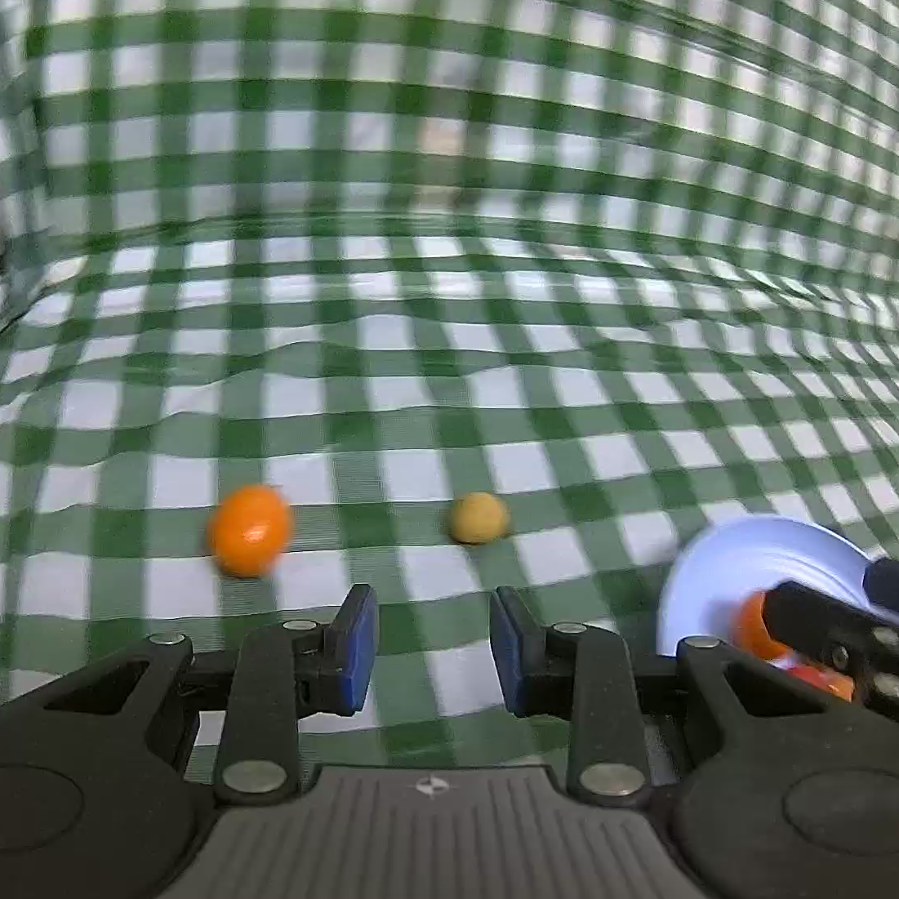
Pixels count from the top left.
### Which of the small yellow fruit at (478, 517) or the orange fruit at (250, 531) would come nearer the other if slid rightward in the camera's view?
The orange fruit.

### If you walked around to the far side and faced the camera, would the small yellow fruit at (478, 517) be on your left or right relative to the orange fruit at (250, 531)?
Left.

